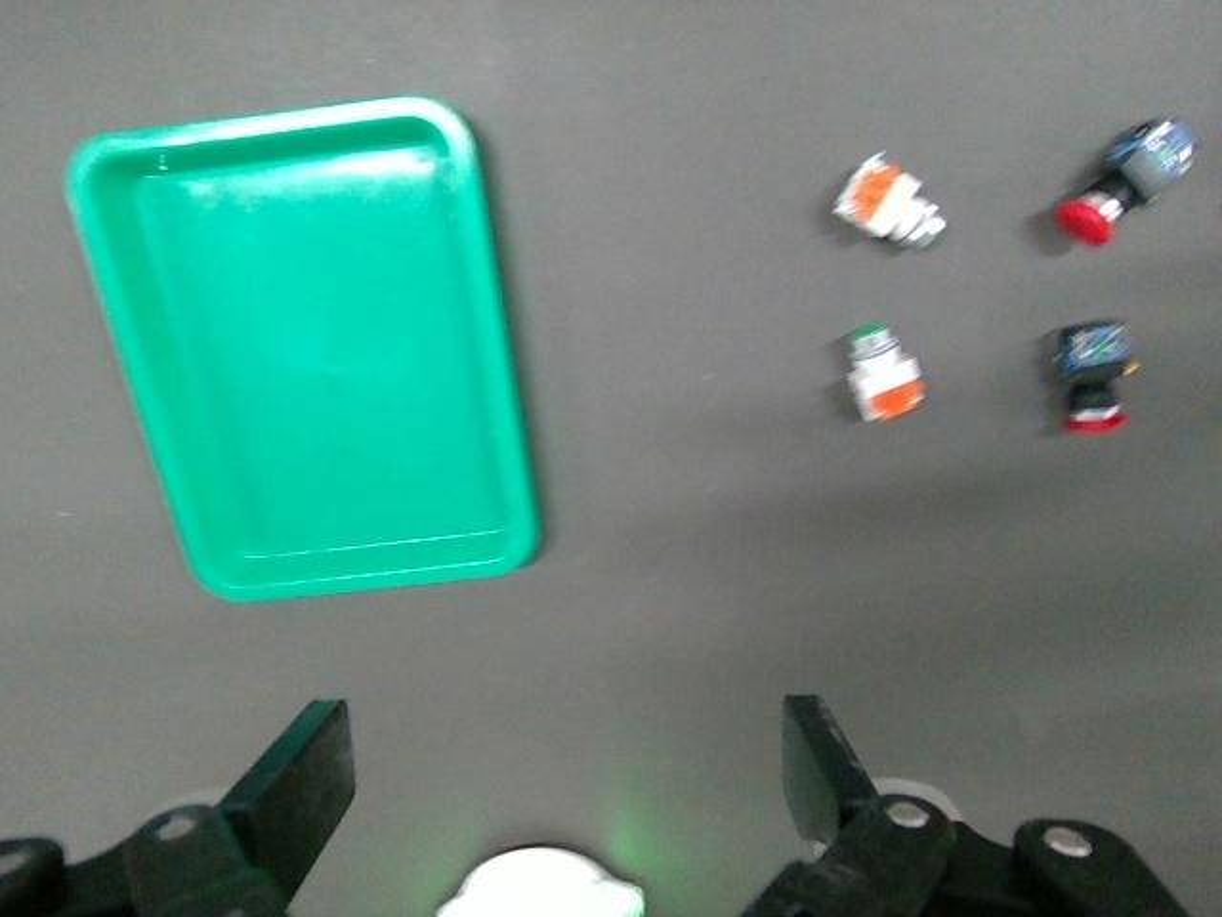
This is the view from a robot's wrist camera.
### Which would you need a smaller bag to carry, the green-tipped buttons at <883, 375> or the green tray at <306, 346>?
the green-tipped buttons

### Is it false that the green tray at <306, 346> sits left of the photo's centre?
no

